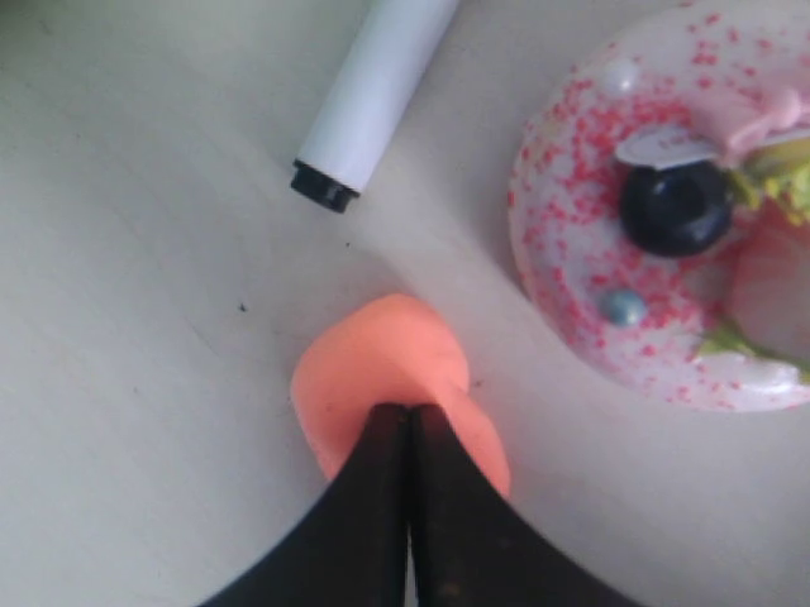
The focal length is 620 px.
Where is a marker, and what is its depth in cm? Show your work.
Location: (392, 51)
Edge pixels: (338, 76), (404, 110)
Span in pixels = √((404 − 338)² + (110 − 76)²) = 74 px
Physical span ≈ 1.5 cm
Depth = focal length × physical span / span in pixels = 620 × 1.5 / 74 = 12.6 cm
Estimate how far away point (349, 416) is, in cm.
12.0
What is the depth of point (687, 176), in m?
0.085
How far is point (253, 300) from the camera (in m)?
0.139
